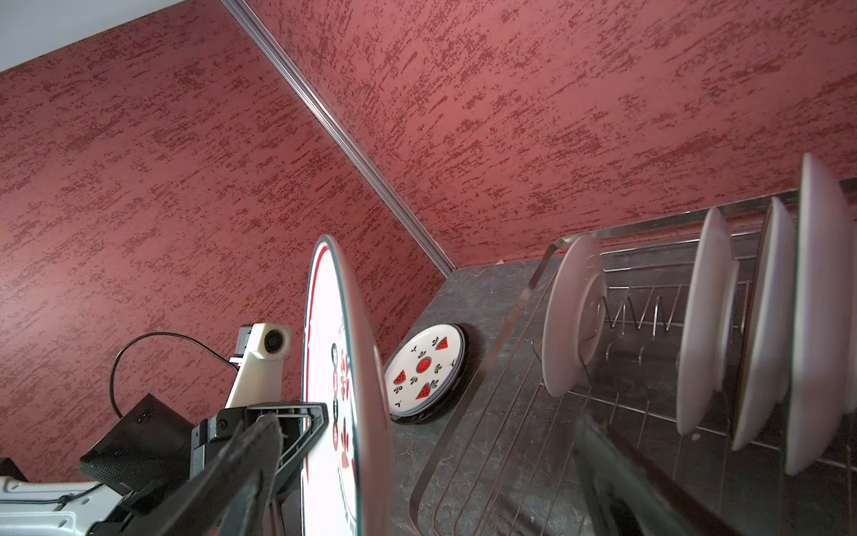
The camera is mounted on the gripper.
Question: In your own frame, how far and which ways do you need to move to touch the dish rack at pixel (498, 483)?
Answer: Right 99 millimetres / down 322 millimetres / forward 161 millimetres.

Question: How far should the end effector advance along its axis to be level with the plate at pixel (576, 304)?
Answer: 194 millimetres.

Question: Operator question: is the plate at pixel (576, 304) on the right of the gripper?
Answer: Yep.

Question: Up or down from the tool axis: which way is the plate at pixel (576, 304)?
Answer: Down.

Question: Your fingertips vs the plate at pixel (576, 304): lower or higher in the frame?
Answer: Lower.

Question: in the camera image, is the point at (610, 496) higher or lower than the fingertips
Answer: Lower.

